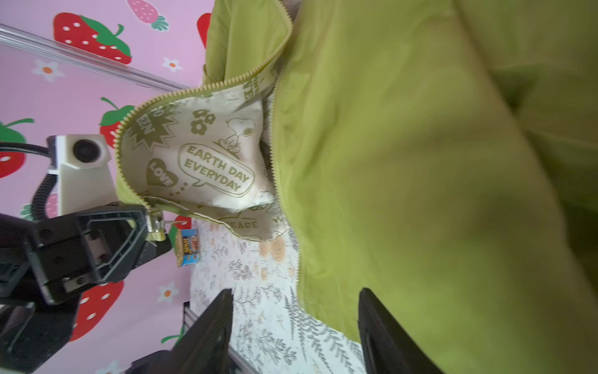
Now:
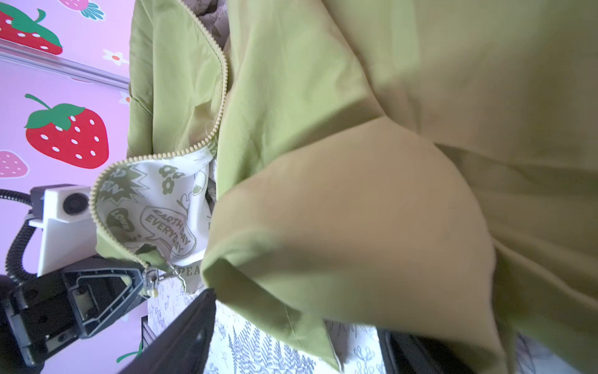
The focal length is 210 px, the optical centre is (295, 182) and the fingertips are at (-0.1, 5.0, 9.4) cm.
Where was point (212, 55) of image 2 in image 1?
[282, 27]
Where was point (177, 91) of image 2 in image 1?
[247, 61]
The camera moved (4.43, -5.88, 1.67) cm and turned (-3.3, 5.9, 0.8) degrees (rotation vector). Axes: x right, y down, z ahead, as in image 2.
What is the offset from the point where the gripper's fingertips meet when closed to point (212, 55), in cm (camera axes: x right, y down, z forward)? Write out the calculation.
In image 1: (282, 27)
Lens distortion: small
Without the rotation = (282, 27) rotated by (3.3, -5.9, -0.8) degrees = (257, 6)
Shift in y = 6 − 55 = -49 px
Pixels from centre = 6 − 182 = -176 px
Depth = (focal length × move down − pixels from centre × move ahead) ÷ shift = (210 × (-5.88) − (-176) × 1.67) ÷ (-49) = (-1234.8 − (-293.92)) ÷ (-49) = -940.88 ÷ (-49) = 19.2 cm
Right of the camera ≈ -7.5 cm
Down from the camera ≈ -11.0 cm
From the fingertips = (right, down, depth) − fingertips = (-7.5, -11.0, 19.2) − (-0.1, 5.0, 9.4) = (-7.4, -16.0, 9.8) cm
Between the fingers? no
